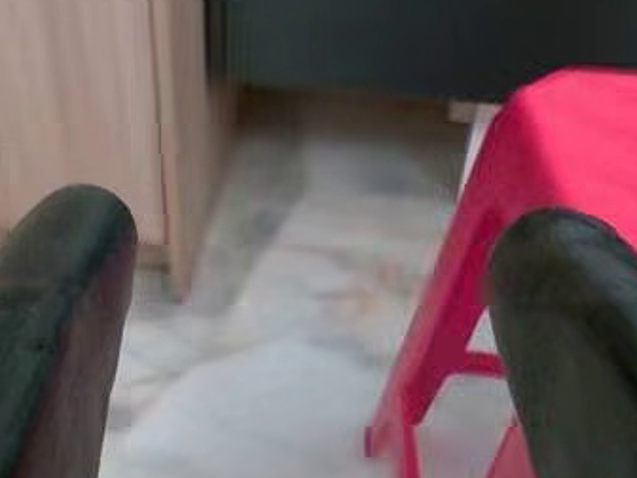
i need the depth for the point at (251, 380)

84.4 centimeters.

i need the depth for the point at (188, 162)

85.6 centimeters.

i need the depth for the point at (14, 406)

5.9 centimeters.

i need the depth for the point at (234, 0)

85.0 centimeters.

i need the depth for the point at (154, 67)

72.7 centimeters.

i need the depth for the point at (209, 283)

94.9 centimeters.

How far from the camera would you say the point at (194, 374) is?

84.3 centimeters.

